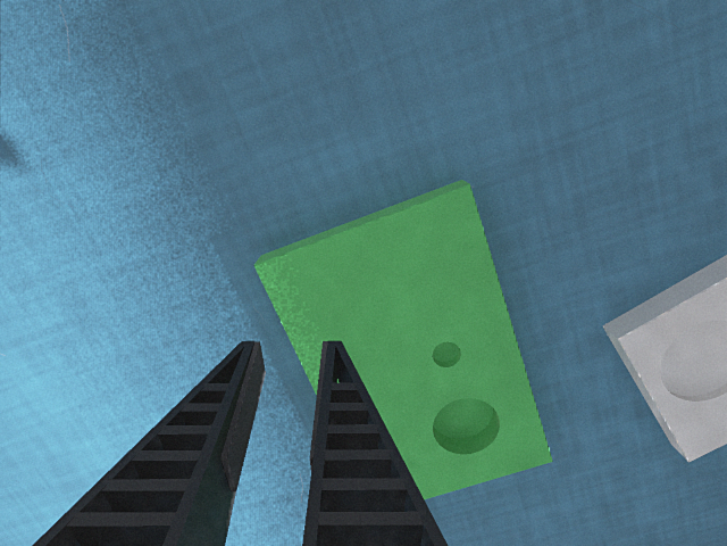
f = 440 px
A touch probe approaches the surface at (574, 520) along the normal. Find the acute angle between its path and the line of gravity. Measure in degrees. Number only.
0
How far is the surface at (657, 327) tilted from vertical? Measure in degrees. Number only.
89
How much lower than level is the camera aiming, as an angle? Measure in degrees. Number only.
71
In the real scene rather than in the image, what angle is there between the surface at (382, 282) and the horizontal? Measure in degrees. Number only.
0
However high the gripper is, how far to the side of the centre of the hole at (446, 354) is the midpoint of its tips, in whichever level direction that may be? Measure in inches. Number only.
3
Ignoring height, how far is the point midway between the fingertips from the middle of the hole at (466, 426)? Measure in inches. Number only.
4
